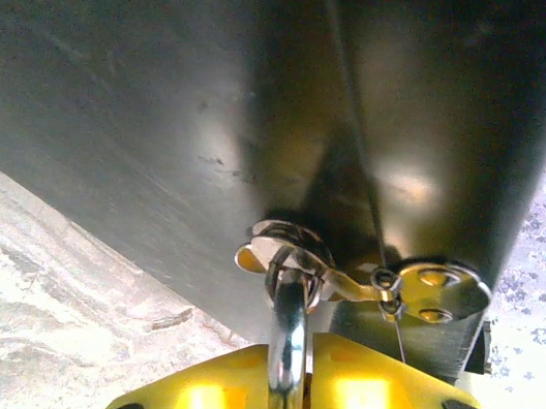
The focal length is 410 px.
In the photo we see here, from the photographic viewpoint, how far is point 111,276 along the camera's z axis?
0.14 metres

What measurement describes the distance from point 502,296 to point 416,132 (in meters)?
0.68

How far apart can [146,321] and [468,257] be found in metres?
0.13

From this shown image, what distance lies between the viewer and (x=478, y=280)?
0.213 ft

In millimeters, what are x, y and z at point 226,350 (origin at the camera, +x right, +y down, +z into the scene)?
(-24, 78, 215)

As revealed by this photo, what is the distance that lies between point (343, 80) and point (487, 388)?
2.224 feet

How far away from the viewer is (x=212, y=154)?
6.3 cm

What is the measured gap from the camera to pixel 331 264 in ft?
0.25

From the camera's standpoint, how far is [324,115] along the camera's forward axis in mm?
49

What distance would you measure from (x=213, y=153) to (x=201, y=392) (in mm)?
40

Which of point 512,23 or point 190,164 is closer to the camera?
point 512,23

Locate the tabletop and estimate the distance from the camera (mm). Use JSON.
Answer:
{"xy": [34, 314], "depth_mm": 115}

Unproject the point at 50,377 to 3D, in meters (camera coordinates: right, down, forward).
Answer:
(-0.068, 0.053, 0.124)

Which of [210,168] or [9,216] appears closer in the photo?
[210,168]

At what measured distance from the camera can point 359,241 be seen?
0.07 meters

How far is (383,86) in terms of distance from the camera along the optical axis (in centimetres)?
4.3

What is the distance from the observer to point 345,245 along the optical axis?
7.1cm

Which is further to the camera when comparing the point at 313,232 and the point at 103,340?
the point at 103,340

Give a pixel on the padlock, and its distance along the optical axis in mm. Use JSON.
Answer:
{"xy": [289, 342], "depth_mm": 58}
